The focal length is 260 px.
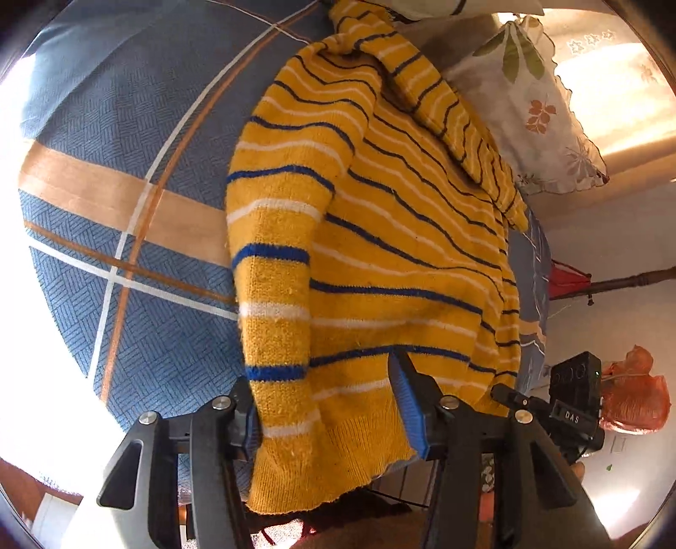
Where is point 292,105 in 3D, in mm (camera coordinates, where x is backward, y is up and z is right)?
(-135, 113, -28)

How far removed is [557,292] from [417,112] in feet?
3.39

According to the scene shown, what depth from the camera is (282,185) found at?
105 millimetres

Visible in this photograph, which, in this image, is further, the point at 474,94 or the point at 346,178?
the point at 474,94

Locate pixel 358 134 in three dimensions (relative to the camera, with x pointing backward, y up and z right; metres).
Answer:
(-0.142, 0.093, 0.014)

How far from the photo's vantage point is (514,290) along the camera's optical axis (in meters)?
0.28

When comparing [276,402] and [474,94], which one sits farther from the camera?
[474,94]

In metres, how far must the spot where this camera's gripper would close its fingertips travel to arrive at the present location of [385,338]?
0.03

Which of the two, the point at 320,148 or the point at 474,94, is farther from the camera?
the point at 474,94

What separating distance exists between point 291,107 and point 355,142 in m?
0.05

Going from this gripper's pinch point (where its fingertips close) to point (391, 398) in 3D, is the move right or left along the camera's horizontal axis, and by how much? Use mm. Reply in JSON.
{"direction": "right", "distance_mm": 32}

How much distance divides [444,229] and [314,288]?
0.14m

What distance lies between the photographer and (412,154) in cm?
20.4

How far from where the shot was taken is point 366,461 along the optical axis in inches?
4.66

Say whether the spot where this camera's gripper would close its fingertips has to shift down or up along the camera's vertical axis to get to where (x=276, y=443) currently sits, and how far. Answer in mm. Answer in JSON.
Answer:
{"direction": "down", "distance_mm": 26}

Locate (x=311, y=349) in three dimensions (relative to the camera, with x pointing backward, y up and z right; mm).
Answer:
(-121, -31, -12)

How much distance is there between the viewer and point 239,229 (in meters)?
0.10

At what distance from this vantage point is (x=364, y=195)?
16.3 cm

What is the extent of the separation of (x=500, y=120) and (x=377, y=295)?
1.538 feet

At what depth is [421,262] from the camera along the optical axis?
0.19 m

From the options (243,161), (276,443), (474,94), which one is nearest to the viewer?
(276,443)

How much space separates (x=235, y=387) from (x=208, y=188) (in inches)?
3.69

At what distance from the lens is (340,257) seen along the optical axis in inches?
5.68

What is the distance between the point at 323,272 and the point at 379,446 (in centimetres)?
10.5

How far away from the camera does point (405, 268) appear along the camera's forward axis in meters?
0.17

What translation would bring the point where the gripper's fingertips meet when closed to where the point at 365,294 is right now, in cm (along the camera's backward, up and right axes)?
(-1.2, 2.9, 1.6)

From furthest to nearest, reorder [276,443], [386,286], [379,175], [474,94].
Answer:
1. [474,94]
2. [379,175]
3. [386,286]
4. [276,443]
